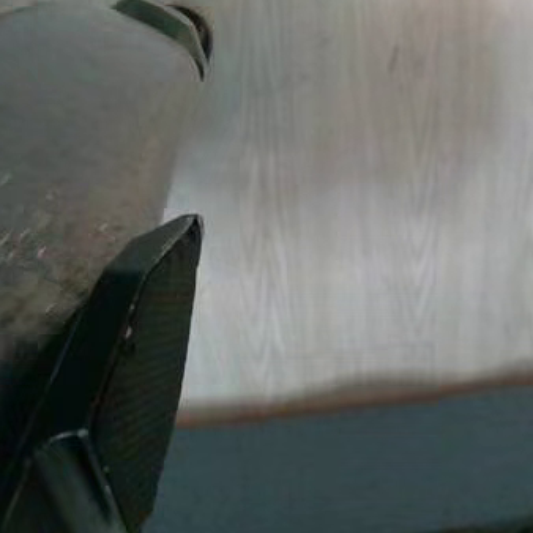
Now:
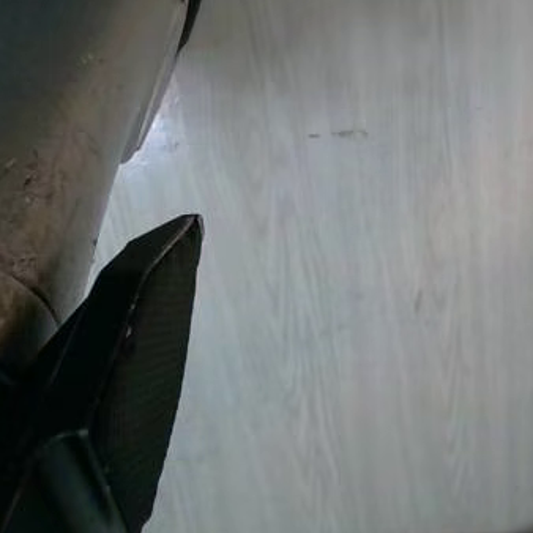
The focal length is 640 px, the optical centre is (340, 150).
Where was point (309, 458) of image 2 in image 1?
[262, 240]
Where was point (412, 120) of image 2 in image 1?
out of view
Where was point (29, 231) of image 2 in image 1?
on the gripper
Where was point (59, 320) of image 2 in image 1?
on the gripper
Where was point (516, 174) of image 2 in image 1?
out of view
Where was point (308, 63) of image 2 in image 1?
out of view
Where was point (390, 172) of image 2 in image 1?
out of view
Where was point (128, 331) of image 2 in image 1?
on the gripper
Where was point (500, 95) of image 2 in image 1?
out of view
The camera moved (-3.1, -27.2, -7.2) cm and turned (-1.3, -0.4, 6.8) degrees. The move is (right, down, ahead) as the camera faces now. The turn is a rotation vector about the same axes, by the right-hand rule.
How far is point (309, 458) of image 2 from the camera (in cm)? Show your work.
In image 1: (262, 240)
Lens distortion: small
Without the rotation = (262, 240) rotated by (1.3, 0.4, -6.8) degrees = (277, 233)
Shift in y = 233 − 458 = -225 px
Pixels from centre = 233 − 150 = 83 px
Depth = (focal length × move down − pixels from centre × move ahead) / shift = (640 × (-27.2) − 83 × (-7.2)) / (-225) = (-17408 − (-597.6)) / (-225) = -16810.4 / (-225) = 74.7 cm
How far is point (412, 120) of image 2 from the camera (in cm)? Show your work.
In image 1: out of view, so can't triangulate
Depth by eye ≈ 62.3 cm
